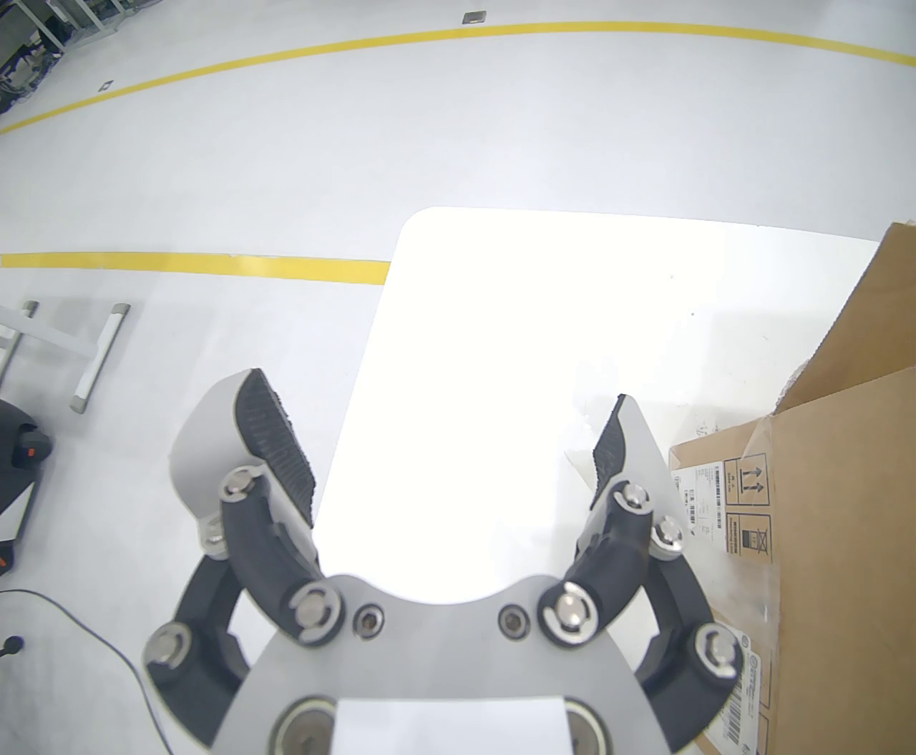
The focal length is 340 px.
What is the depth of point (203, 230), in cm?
145.2
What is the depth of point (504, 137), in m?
1.351
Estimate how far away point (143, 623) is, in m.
0.980
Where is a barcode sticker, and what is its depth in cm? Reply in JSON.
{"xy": [698, 486], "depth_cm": 28.4}
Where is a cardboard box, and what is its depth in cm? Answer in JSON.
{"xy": [812, 452], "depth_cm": 15.7}
